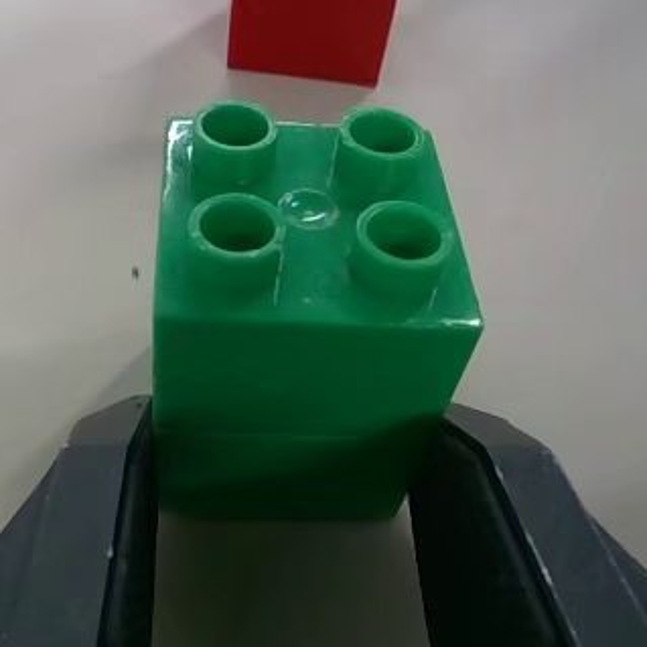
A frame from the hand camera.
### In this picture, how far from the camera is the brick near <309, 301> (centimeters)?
Approximately 8.0 cm.

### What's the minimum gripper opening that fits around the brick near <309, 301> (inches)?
Approximately 1.3 in.

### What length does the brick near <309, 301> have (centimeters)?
Approximately 4.9 cm.

